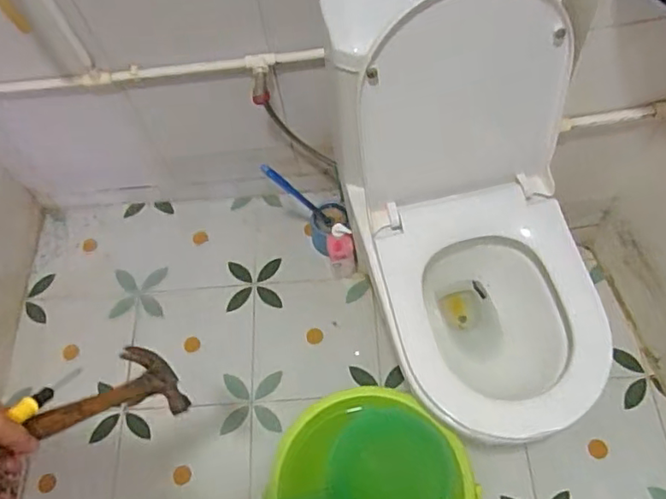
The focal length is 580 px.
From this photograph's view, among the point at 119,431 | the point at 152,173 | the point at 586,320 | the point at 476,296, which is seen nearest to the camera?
the point at 586,320

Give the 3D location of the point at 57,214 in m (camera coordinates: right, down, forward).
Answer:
(-0.730, -0.092, 1.546)

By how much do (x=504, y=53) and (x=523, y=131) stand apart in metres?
0.168

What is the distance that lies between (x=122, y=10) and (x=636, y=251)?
3.758 ft

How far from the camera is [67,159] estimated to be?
139.1 cm

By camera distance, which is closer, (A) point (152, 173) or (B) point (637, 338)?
(B) point (637, 338)

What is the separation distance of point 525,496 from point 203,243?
946 millimetres

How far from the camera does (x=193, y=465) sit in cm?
125.7

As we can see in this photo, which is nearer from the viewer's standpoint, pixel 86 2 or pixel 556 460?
pixel 86 2

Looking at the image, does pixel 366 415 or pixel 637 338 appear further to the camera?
pixel 637 338

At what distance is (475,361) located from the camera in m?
1.183

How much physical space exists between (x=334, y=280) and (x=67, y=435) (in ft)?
2.252

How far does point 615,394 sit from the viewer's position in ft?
4.067

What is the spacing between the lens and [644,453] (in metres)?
1.171

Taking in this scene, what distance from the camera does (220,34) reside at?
1.136 meters

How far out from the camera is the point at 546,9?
2.520 ft

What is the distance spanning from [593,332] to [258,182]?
895mm

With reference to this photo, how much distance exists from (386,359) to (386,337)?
0.051 meters

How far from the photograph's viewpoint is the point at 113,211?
5.134 ft

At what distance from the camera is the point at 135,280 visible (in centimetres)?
145.9

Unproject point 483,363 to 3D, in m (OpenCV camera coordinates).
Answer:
(0.307, 0.233, 1.174)

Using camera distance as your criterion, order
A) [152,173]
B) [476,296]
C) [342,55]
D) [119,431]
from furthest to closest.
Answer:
[152,173]
[119,431]
[476,296]
[342,55]

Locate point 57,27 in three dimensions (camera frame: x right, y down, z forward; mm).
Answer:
(-507, -409, 1073)
